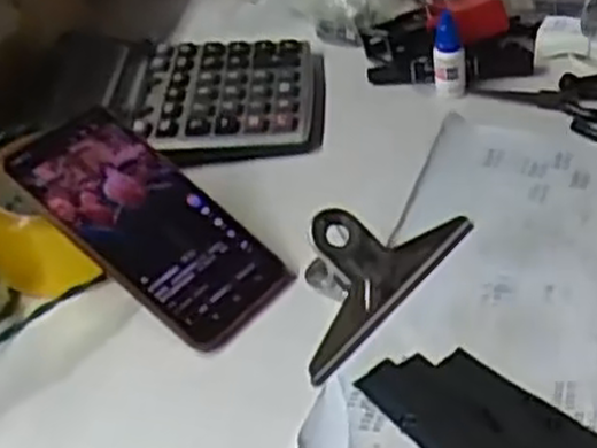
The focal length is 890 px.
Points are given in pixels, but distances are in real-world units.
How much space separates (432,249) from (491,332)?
0.235 ft

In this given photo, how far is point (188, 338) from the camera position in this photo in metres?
0.552

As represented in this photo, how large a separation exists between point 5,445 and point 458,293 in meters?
0.250

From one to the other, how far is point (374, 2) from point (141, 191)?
35.0 cm

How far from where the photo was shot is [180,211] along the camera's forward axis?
1.930ft

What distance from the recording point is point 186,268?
0.570 m

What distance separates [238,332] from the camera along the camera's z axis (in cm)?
55.5

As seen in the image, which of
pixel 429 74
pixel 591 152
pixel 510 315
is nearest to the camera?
pixel 510 315

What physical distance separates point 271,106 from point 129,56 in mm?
163

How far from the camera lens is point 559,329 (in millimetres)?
502

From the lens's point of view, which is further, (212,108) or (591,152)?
(212,108)

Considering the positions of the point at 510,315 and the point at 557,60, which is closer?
the point at 510,315

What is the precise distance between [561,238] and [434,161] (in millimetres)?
115

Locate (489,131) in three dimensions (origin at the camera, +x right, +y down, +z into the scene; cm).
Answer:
(14.1, -6.9, 65.1)

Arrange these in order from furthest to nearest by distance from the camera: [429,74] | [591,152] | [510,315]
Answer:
1. [429,74]
2. [591,152]
3. [510,315]

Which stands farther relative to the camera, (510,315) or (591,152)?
(591,152)

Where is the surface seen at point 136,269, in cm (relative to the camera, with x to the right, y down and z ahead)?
(-8.8, 2.5, 56.3)

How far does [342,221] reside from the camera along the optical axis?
21.76 inches

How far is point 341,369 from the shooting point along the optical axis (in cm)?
50.8

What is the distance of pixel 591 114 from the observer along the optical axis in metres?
0.660

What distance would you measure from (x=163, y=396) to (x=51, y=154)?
0.541 feet

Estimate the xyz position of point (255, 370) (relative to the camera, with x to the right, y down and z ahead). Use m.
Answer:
(-0.021, 0.082, 0.537)

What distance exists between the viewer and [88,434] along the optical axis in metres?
0.521
